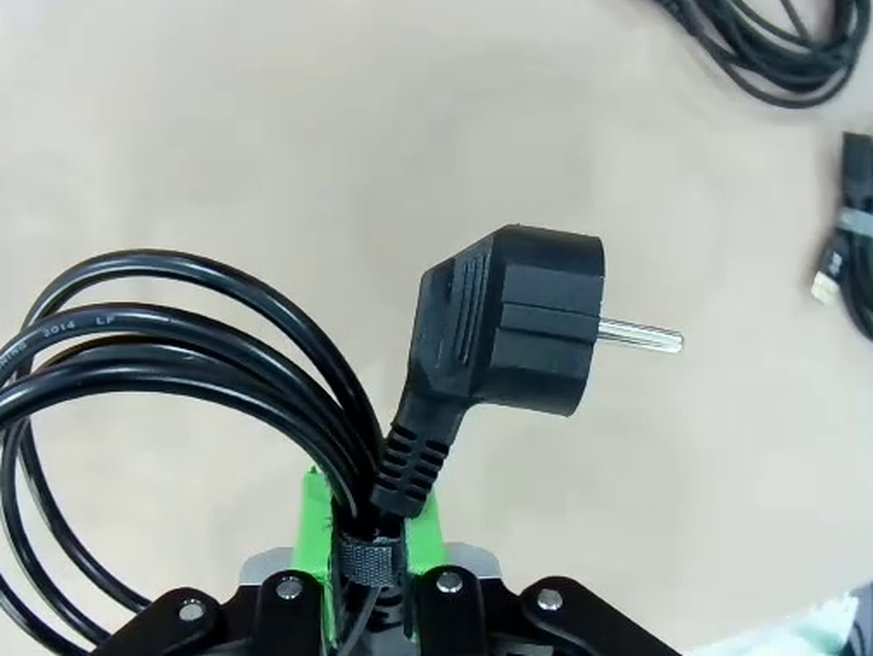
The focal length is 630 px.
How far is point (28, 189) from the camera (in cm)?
24.4
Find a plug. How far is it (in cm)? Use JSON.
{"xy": [508, 323], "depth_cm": 10.6}
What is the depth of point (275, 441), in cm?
27.6
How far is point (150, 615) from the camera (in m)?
0.095
